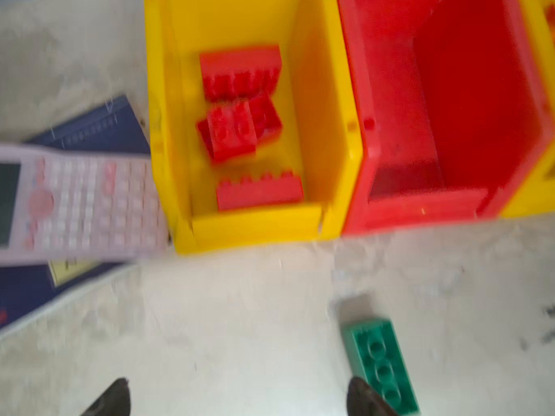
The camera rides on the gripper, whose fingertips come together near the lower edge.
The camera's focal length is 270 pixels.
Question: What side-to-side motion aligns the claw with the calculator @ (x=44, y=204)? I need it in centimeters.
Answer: 14 left

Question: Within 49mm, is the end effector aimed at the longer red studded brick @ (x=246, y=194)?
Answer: yes

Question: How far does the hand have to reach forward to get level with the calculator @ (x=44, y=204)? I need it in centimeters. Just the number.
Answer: 13

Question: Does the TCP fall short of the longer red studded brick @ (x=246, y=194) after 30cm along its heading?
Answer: no

